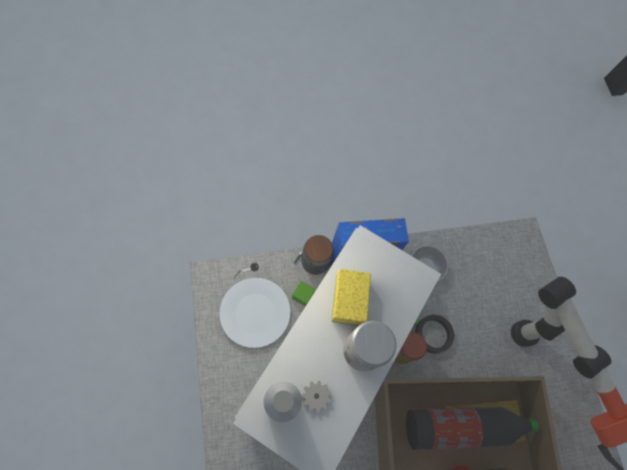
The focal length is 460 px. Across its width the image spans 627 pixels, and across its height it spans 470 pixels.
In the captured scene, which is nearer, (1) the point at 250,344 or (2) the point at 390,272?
(2) the point at 390,272

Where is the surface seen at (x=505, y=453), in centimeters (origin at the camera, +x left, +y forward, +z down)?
(-48.9, 117.5, 55.5)

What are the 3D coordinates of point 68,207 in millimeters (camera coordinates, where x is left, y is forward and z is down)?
(1119, 2113, -124)

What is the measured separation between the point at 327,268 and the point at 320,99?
4.580ft

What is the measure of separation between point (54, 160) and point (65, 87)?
1.384 feet

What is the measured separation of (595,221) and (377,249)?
1875mm

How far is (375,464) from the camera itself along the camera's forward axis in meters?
1.145

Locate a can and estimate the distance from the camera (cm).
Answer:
[370, 346], 74.7 cm

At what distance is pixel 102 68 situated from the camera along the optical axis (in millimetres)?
2391

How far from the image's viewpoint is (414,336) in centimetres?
114.2

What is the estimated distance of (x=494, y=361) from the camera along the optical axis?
1257mm

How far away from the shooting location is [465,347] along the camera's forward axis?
126.4 centimetres

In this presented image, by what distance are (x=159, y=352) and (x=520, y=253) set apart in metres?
1.439

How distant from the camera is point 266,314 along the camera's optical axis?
1.251 metres

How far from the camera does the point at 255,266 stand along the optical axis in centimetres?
129.6

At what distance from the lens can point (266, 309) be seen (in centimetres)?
125.6

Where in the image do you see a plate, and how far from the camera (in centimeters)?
(255, 312), 125.0 centimeters

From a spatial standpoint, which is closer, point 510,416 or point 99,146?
point 510,416

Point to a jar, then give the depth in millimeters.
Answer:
(317, 254), 1196 millimeters

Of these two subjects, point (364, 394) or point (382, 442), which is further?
point (382, 442)
